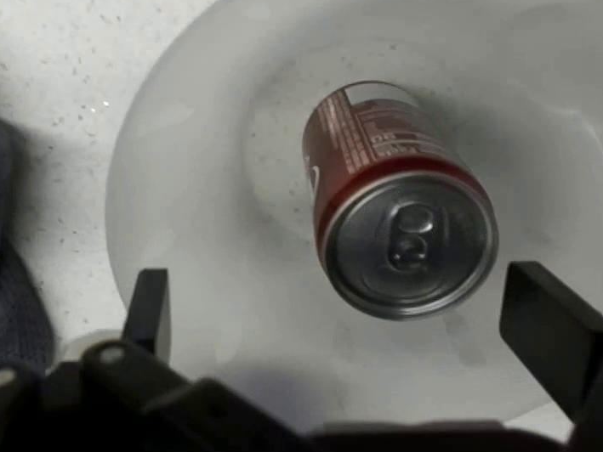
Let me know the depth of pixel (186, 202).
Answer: 241 mm
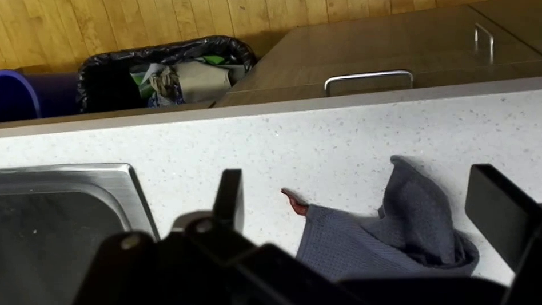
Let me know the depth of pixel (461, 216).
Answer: 403 mm
